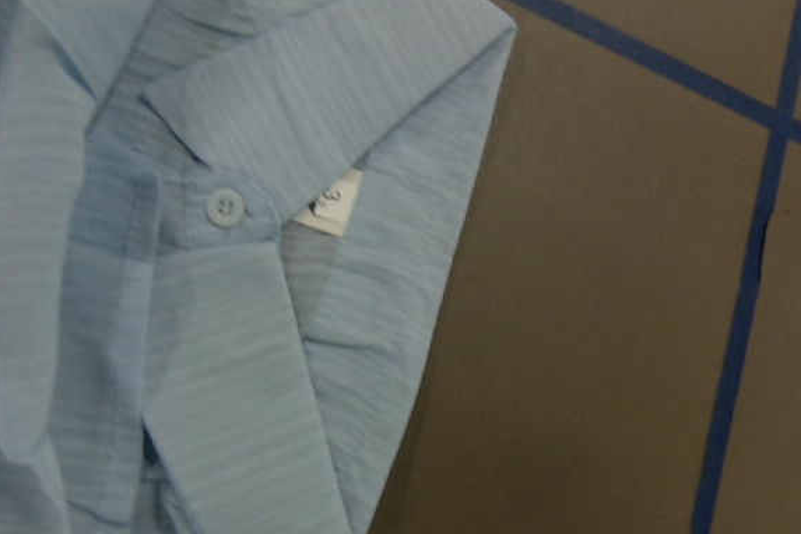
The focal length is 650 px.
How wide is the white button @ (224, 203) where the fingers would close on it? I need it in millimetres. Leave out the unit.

12

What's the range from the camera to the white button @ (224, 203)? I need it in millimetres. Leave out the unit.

214

